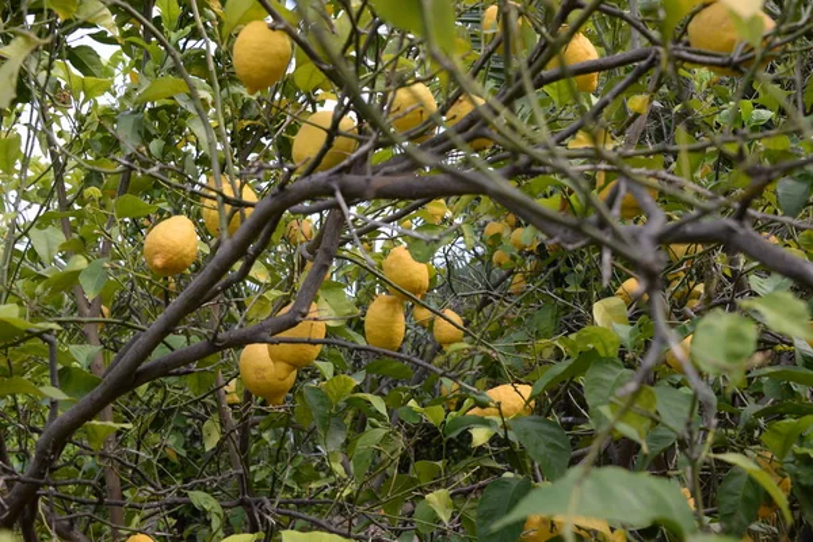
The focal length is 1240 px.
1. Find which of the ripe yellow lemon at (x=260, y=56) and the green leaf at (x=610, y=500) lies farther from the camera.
the ripe yellow lemon
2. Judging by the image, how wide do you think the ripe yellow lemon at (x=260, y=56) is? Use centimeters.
around 6.7 centimeters
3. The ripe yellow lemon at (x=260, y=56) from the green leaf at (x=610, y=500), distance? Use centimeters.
around 77.9 centimeters
